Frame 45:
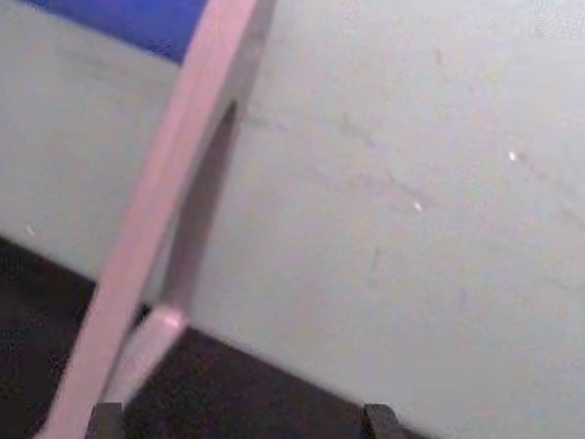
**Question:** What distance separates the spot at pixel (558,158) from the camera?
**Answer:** 15.0 inches

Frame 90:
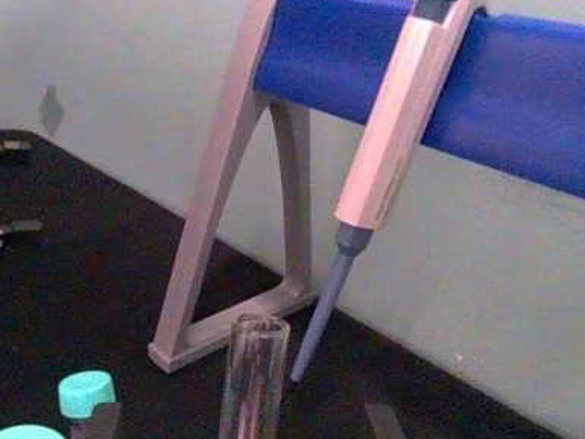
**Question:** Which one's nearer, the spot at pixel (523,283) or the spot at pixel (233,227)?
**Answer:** the spot at pixel (523,283)

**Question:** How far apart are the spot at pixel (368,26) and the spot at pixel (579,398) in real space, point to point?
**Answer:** 11.3 inches

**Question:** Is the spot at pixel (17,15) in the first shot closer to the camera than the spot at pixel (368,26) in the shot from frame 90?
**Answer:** nope

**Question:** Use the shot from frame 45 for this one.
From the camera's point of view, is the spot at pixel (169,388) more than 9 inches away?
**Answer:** yep

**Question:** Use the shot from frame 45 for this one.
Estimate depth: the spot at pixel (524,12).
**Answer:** 14.2 inches

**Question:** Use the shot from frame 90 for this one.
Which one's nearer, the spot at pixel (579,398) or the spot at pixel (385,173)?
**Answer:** the spot at pixel (385,173)

